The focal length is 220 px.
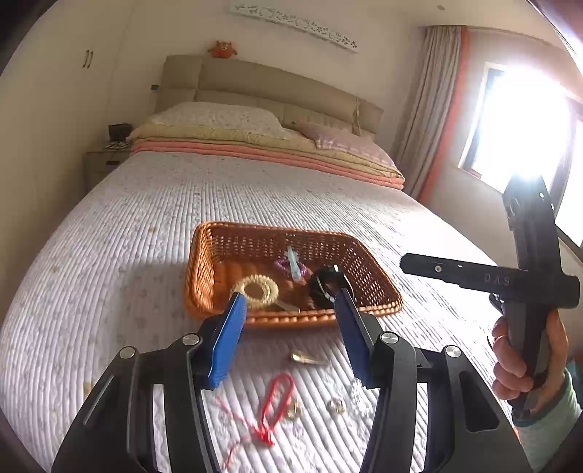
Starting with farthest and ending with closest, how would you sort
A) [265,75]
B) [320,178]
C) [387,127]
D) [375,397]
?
1. [387,127]
2. [265,75]
3. [320,178]
4. [375,397]

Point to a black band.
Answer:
(324, 282)

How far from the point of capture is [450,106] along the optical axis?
4.692 feet

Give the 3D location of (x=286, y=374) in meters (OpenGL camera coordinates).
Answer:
(-0.006, -0.153, -0.223)

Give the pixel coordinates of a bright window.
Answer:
[521, 127]

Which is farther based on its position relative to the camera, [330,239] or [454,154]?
[454,154]

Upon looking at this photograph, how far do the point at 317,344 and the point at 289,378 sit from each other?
67 mm

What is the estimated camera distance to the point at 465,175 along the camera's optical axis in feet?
4.797

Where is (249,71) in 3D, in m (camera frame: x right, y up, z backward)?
(-0.305, 1.222, -1.263)

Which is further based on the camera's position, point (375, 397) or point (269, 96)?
point (269, 96)

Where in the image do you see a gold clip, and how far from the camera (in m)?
(308, 358), 0.242 m

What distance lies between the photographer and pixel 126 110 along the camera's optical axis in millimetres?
1188

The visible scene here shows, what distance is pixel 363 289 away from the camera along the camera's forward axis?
35.8 centimetres

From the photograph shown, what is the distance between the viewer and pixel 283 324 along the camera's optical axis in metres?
0.218

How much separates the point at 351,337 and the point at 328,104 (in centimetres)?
190.6

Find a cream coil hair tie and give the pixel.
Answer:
(256, 292)

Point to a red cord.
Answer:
(273,404)

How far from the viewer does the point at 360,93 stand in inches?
67.42

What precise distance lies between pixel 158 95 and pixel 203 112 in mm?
634

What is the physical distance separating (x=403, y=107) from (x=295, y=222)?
2.272m

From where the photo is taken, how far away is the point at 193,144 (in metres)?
0.928

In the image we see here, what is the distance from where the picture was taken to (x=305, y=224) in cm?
56.7

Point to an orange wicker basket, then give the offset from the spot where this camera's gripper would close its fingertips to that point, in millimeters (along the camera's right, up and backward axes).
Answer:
[204,262], offset (-116, 5, -155)
